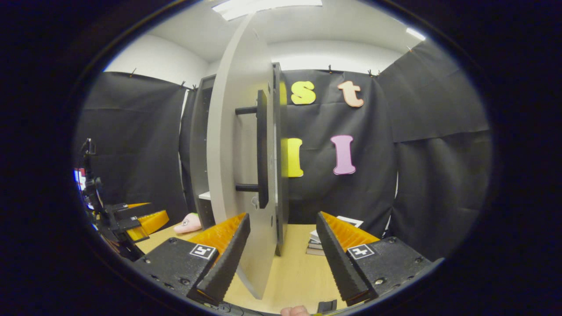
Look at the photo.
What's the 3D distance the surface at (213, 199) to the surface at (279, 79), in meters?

0.544

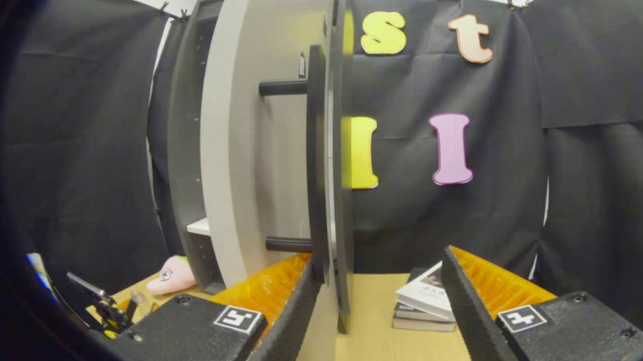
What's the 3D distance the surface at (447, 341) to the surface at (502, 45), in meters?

1.225

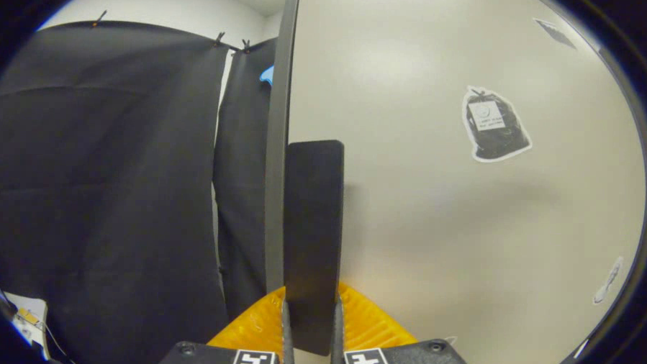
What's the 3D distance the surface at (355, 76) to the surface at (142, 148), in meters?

0.811

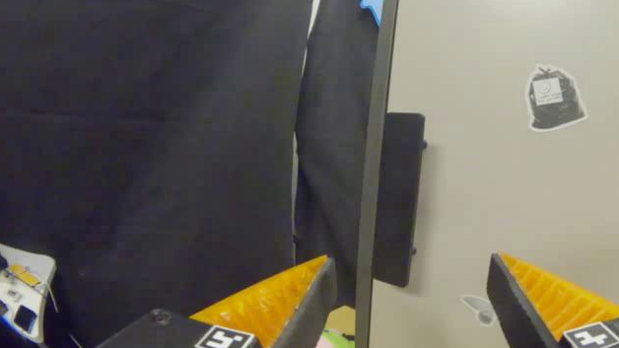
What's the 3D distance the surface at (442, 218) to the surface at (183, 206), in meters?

0.847

